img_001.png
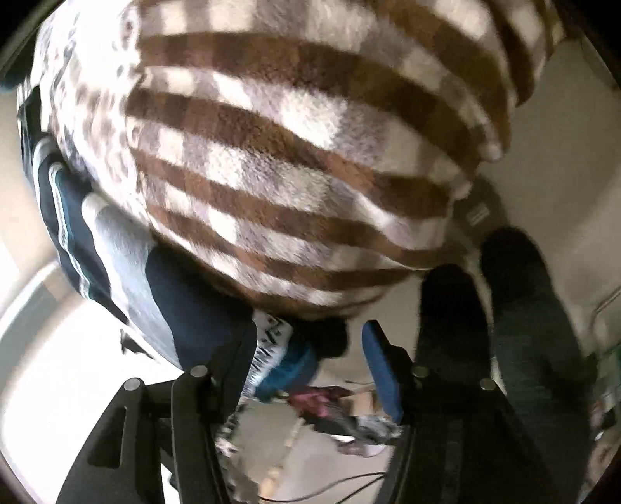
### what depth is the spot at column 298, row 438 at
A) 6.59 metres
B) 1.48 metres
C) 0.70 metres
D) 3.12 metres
B) 1.48 metres

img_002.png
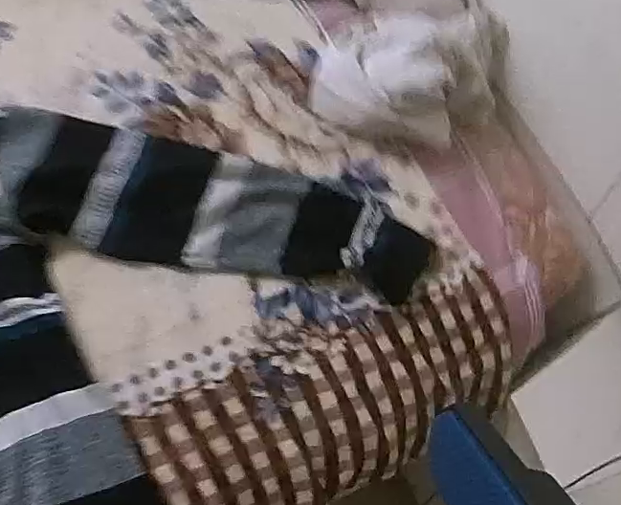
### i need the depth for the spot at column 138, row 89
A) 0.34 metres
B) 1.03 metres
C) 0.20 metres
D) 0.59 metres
D) 0.59 metres

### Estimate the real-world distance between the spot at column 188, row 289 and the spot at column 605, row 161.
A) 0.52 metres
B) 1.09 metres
A) 0.52 metres

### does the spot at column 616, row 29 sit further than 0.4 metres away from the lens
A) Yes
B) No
A) Yes

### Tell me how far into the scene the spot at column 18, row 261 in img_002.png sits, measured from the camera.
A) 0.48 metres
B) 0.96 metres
A) 0.48 metres

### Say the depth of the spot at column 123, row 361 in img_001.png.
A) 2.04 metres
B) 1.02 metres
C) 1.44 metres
C) 1.44 metres

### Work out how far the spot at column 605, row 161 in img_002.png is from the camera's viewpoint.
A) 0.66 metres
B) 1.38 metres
A) 0.66 metres

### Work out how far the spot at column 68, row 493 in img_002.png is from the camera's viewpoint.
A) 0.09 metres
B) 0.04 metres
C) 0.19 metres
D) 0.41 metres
D) 0.41 metres

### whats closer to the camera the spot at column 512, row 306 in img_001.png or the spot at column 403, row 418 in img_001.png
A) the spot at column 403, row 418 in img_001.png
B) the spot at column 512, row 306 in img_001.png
A) the spot at column 403, row 418 in img_001.png

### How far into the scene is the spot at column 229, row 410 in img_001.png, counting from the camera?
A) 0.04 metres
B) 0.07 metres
B) 0.07 metres

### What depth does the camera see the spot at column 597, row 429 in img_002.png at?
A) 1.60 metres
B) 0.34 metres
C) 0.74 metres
C) 0.74 metres

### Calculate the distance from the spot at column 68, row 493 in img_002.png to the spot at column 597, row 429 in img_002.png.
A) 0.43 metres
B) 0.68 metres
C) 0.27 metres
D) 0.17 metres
B) 0.68 metres

